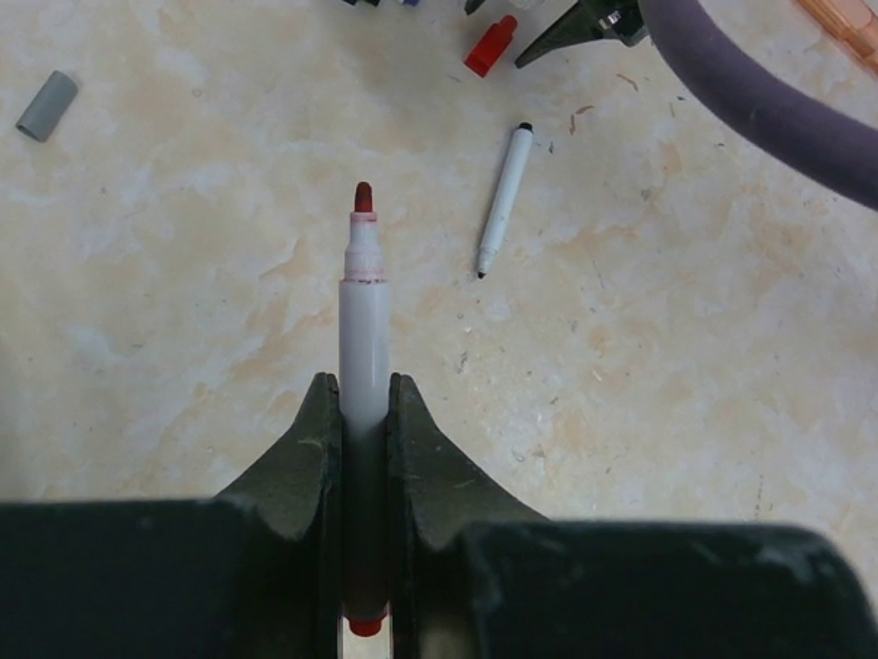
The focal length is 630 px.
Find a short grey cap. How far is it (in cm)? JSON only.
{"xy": [47, 104], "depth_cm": 27.4}
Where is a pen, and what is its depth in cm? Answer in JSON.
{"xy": [365, 312], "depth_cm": 11.2}
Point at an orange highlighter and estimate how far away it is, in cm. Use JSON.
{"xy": [852, 16], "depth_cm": 36.8}
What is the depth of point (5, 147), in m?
0.274
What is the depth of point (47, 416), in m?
0.259
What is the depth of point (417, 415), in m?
0.114
